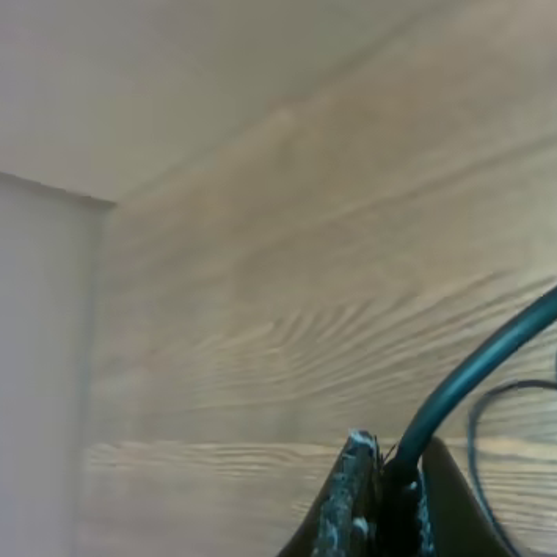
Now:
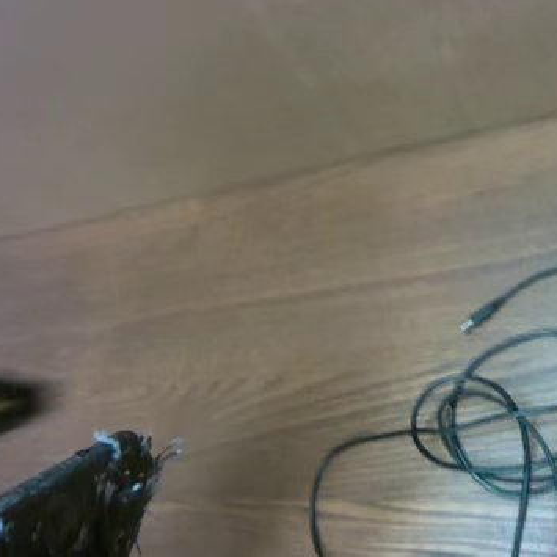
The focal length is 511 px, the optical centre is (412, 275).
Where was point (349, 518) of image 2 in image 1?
[521, 460]
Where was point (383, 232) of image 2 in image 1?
[511, 81]
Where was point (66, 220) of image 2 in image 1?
[177, 162]
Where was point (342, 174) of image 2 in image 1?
[445, 21]
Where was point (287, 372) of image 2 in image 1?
[417, 285]
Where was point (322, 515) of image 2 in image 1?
[485, 457]
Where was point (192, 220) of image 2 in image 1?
[287, 130]
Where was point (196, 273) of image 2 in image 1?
[301, 188]
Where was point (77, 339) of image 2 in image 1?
[207, 281]
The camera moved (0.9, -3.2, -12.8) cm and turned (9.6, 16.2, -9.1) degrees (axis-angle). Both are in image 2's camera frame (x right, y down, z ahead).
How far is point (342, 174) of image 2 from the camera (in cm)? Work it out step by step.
In image 1: (445, 21)
Lens distortion: small
With the camera's turn undone = (445, 21) rotated by (-9.6, -16.2, 9.1) degrees = (333, 115)
Disparity in y = 115 − 174 = -59 px
Pixels from centre = 115 − 275 = -160 px
Depth = (focal length × move down − pixels from centre × move ahead) / disparity = (511 × (-3.2) − (-160) × (-12.8)) / (-59) = (-1635.2 − 2048) / (-59) = -3683.2 / (-59) = 62.4 cm
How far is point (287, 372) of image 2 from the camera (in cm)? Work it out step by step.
In image 1: (417, 285)
Lens distortion: small
With the camera's turn undone = (417, 285) rotated by (-9.6, -16.2, 9.1) degrees = (259, 363)
Disparity in x = 259 − 287 = -28 px
Pixels from centre = 259 − 412 = -153 px
Depth = (focal length × move right − pixels from centre × move ahead) / disparity = (511 × 0.9 − (-153) × (-12.8)) / (-28) = (459.9 − 1958.4) / (-28) = -1498.5 / (-28) = 53.5 cm
